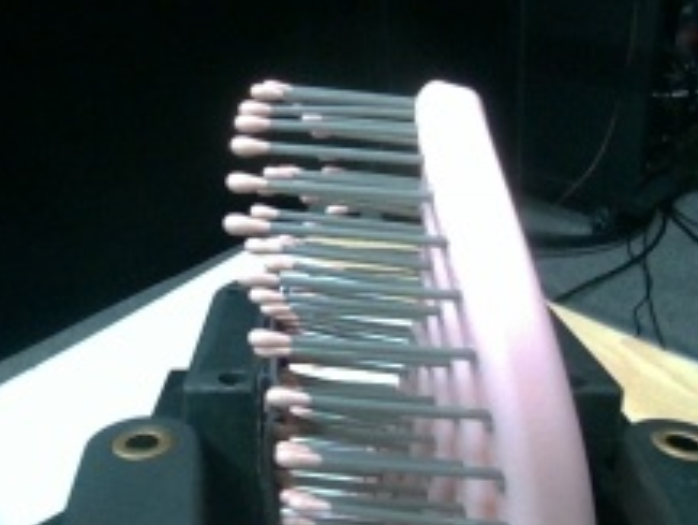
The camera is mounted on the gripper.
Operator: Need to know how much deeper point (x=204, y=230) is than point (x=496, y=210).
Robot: 4.8 ft
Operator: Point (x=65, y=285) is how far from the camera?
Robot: 4.6 ft
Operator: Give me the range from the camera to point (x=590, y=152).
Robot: 5.5 ft
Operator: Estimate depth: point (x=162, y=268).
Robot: 5.0 ft
